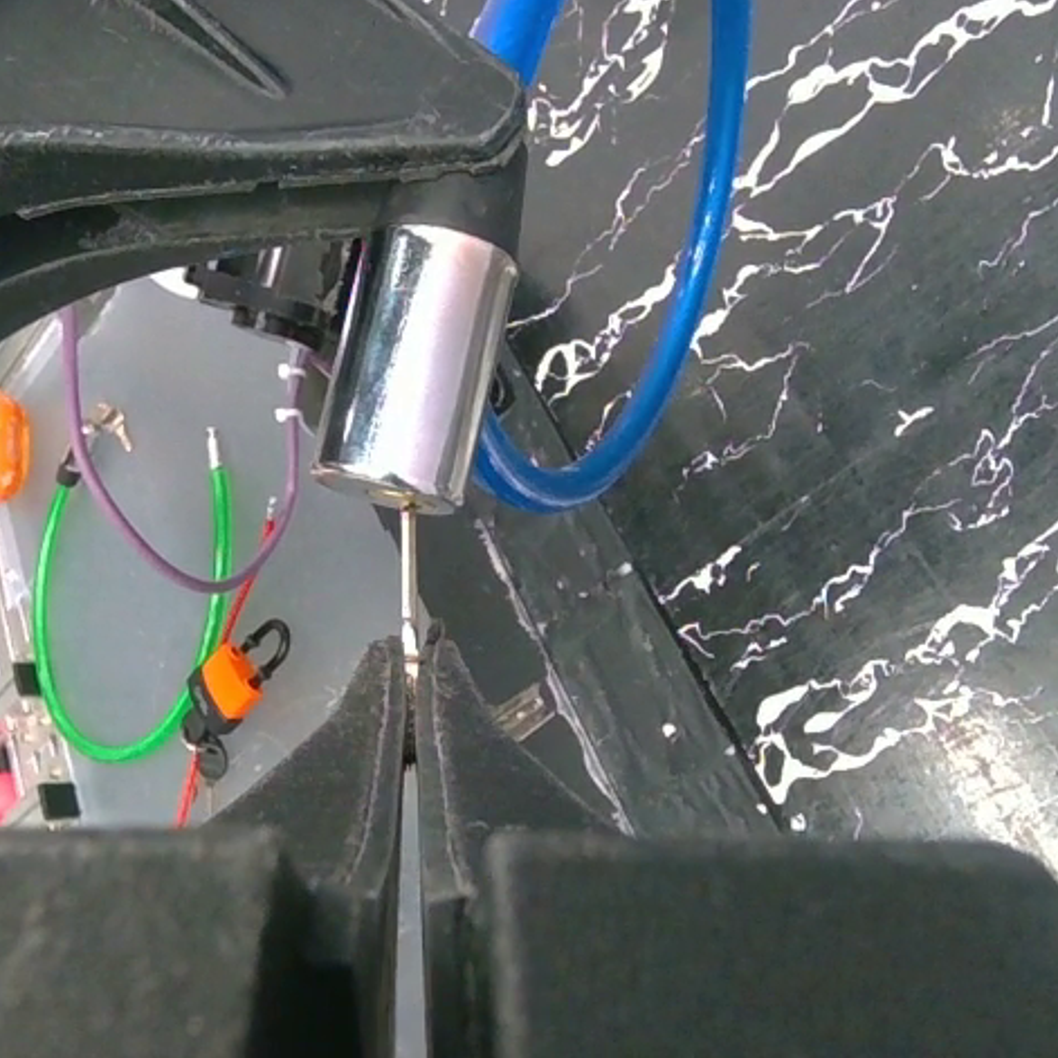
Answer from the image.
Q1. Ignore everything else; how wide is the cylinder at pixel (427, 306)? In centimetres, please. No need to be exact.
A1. The span of the cylinder at pixel (427, 306) from edge to edge is 2cm.

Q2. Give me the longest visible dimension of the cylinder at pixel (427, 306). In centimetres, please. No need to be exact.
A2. Along its longest axis, the cylinder at pixel (427, 306) measures 4cm.

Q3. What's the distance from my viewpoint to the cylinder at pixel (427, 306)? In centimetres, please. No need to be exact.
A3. Looking through the camera, the cylinder at pixel (427, 306) is about 15cm away.

